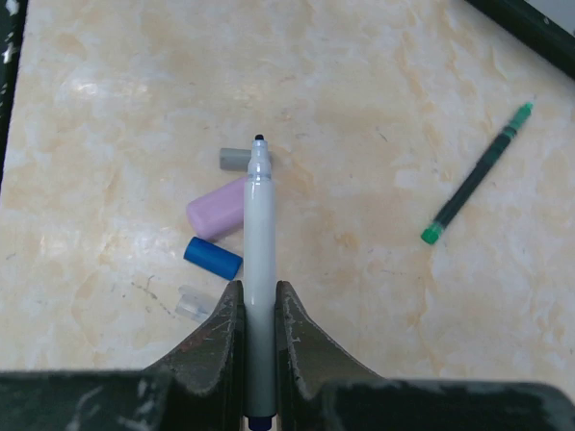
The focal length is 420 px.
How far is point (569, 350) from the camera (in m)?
0.253
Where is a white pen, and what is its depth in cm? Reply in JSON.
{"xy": [259, 204], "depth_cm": 13.3}
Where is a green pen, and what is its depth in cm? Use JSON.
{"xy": [447, 214], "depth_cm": 25.7}
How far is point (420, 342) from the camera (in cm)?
24.7
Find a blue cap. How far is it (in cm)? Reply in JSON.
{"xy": [205, 255], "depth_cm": 22.3}
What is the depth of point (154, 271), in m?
0.241
